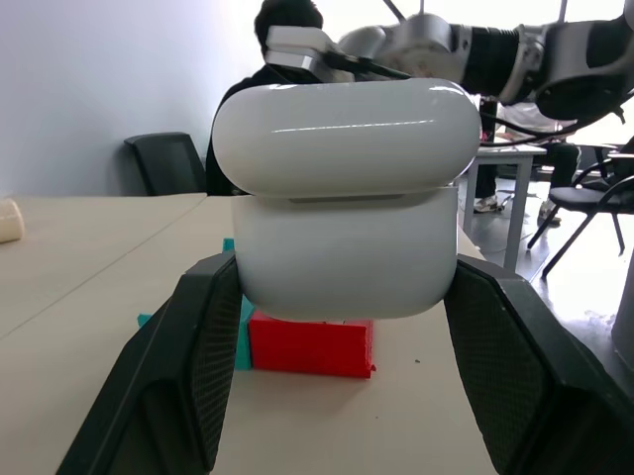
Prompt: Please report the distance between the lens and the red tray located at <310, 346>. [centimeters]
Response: 25.6 cm

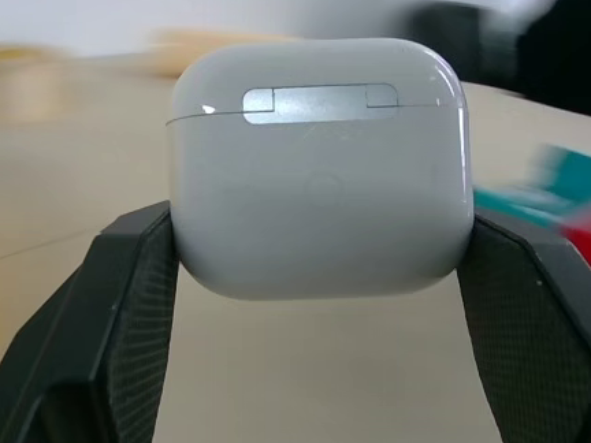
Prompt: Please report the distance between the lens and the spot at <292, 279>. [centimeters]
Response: 9.3 cm

